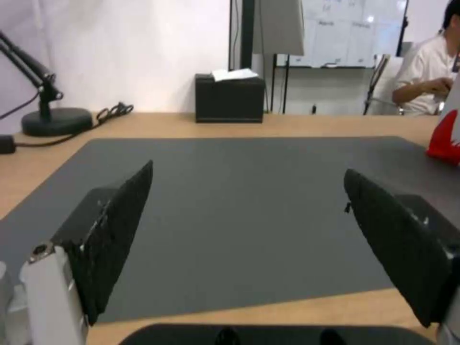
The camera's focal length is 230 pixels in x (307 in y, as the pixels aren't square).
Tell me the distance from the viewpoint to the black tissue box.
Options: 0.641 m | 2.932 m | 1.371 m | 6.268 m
0.641 m
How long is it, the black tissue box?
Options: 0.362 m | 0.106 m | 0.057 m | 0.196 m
0.196 m
